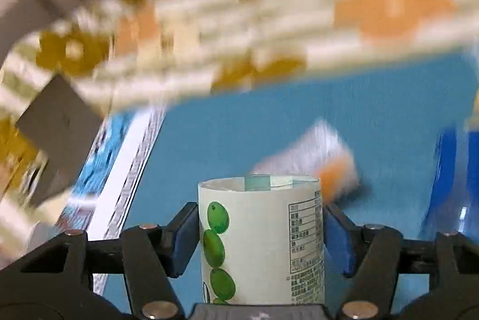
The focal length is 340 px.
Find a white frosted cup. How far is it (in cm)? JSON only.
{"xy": [259, 223], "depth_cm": 11.2}
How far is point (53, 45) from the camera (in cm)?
116.2
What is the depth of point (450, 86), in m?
0.31
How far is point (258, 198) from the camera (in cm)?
11.2
